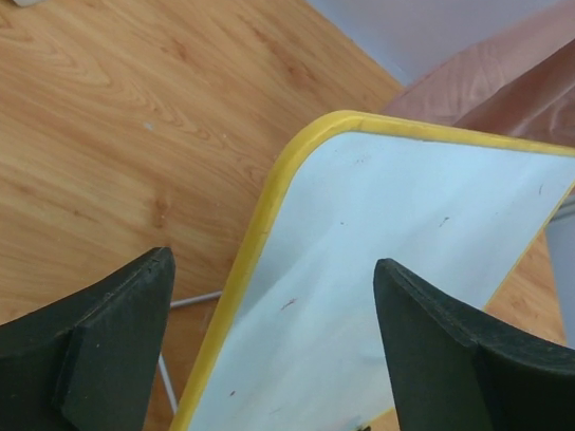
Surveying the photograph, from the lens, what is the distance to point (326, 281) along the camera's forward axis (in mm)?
201

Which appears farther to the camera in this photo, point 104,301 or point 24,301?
point 24,301

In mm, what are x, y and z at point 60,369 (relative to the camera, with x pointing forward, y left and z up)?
(72, 36, -25)

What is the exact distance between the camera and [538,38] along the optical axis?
345mm

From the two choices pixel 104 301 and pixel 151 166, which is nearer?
pixel 104 301

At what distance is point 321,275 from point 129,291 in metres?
0.104

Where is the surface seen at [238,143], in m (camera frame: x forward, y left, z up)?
(0.467, 0.051, 0.075)

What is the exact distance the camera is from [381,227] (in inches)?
8.02

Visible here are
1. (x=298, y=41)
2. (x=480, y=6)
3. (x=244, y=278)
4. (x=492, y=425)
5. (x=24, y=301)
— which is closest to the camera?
(x=492, y=425)

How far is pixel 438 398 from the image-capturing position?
0.297 ft

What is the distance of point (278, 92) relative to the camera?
539mm

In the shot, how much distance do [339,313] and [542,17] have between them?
11.11 inches

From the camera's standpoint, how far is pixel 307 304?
20.1cm

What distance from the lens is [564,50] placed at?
378 mm

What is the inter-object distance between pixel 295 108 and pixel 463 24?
1.070 feet

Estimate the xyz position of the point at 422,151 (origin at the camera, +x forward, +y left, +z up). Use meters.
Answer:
(0.188, -0.055, 0.026)

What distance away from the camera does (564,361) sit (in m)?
0.069

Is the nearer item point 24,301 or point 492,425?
point 492,425

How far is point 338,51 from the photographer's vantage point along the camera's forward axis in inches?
26.23

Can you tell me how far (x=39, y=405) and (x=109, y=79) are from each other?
0.376m

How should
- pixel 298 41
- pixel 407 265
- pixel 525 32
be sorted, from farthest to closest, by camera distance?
pixel 298 41 > pixel 525 32 > pixel 407 265

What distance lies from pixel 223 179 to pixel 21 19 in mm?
212

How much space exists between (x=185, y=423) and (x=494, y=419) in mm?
157
